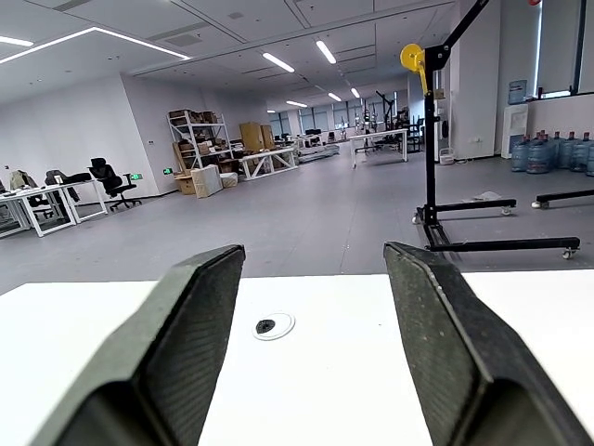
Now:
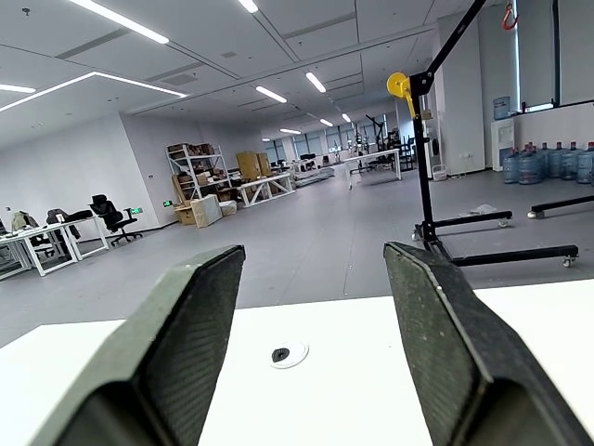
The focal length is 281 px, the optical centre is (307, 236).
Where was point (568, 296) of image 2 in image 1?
[572, 284]
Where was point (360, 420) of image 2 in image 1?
[343, 396]
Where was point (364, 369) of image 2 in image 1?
[352, 345]
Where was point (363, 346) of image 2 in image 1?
[353, 321]
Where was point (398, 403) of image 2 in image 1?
[384, 381]
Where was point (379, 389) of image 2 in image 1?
[365, 366]
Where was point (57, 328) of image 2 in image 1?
[44, 287]
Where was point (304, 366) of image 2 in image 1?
[290, 339]
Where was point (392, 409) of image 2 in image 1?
[377, 386]
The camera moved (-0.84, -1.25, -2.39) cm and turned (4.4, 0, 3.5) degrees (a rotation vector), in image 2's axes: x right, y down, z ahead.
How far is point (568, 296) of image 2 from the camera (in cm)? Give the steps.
Match in image 1: (572, 284)
Lens distortion: small
Without the rotation = (572, 284) rotated by (-4.4, 0, -3.5) degrees = (579, 290)
Disparity in x = 579 - 568 = 11 px
Pixels from centre = 579 - 307 = 272 px
Depth = (focal length * move right - pixels from centre * move ahead) / disparity = (281 * (-0.84) - 272 * (-2.39)) / 11 = (-236.04 - (-650.08)) / 11 = 414.04 / 11 = 37.6 cm
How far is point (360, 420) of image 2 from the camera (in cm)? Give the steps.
Match in image 1: (343, 396)
Lens distortion: small
Without the rotation = (343, 396) rotated by (-4.4, 0, -3.5) degrees = (356, 423)
Disparity in x = 356 - 360 = -4 px, too small to triangulate
Estimated depth ≈ 28.2 cm
